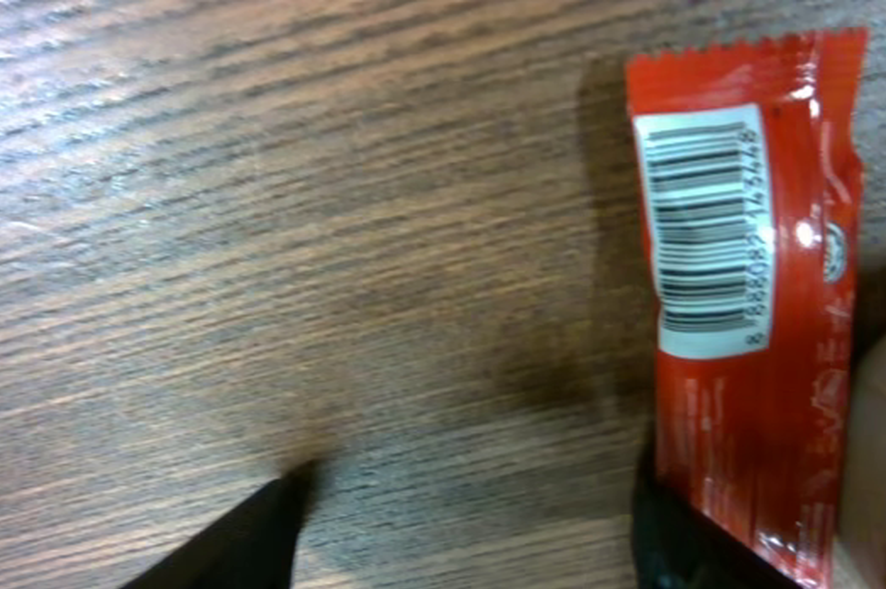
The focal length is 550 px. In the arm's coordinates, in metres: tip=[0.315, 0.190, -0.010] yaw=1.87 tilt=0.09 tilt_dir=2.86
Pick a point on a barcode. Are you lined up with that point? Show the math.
Barcode: at (702, 146)
Going straight down, the gripper lands at: (463, 493)
Offset right in the picture ≈ 0.028 m
Offset up in the picture ≈ 0.060 m
Picture right, in the arm's axes = (cos(yaw), sin(yaw)) = (cos(1.87), sin(1.87)) = (-0.295, 0.956)
Picture up, in the arm's axes = (-sin(yaw), cos(yaw)) = (-0.956, -0.295)
Move = offset right × picture right + offset up × picture up = 0.028 × (-0.295, 0.956) + 0.060 × (-0.956, -0.295) = (-0.066, 0.009) m
Goal = tip + move = (0.315, 0.190) + (-0.066, 0.009) = (0.249, 0.199) m
Length of the move = √((-0.066)² + 0.009²) = 0.067 m
Lined up (within 0.02 m)? 0.067 ≥ 0.02, so no
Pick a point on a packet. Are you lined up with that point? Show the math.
Packet: at (739, 107)
Going straight down, the gripper lands at: (463, 493)
Offset right in the picture ≈ 0.033 m
Offset up in the picture ≈ 0.065 m
Picture right, in the arm's axes = (cos(yaw), sin(yaw)) = (cos(1.87), sin(1.87)) = (-0.295, 0.956)
Picture up, in the arm's axes = (-sin(yaw), cos(yaw)) = (-0.956, -0.295)
Move = offset right × picture right + offset up × picture up = 0.033 × (-0.295, 0.956) + 0.065 × (-0.956, -0.295) = (-0.072, 0.012) m
Goal = tip + move = (0.315, 0.190) + (-0.072, 0.012) = (0.243, 0.202) m
Length of the move = √((-0.072)² + 0.012²) = 0.073 m
Lined up (within 0.02 m)? 0.073 ≥ 0.02, so no
